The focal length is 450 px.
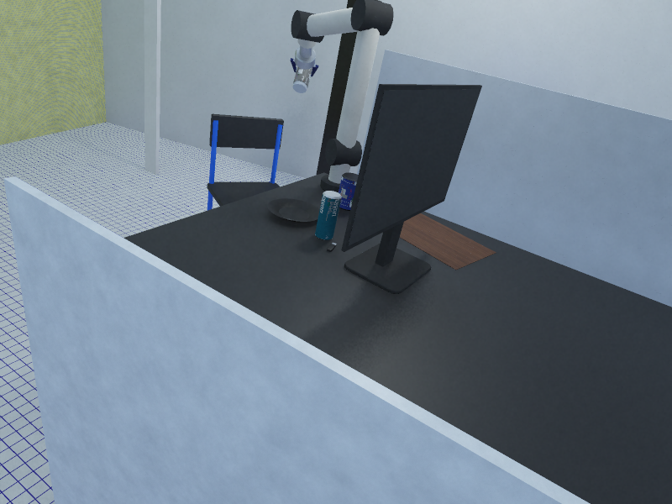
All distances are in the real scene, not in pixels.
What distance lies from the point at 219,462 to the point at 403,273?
25.19 inches

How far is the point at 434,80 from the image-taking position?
1805 mm

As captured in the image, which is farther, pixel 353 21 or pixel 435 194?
pixel 353 21

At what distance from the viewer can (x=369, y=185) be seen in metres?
0.896

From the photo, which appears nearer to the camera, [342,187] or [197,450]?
[197,450]

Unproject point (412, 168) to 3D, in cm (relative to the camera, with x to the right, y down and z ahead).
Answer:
(17.8, -19.4, 104.3)

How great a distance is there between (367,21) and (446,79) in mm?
545

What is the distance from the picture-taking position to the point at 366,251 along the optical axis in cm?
124.5

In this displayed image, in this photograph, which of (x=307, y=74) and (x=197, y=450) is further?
(x=307, y=74)

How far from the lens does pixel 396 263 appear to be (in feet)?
3.996

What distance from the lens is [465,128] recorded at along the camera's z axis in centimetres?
123.2

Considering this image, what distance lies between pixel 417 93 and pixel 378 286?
45.5cm

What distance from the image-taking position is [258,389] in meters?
0.628

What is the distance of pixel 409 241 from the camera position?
1381 mm

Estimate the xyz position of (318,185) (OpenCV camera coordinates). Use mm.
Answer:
(-64, -248, 1669)

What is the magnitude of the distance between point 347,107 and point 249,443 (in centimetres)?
114.1

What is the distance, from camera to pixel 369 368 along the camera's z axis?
0.844 m
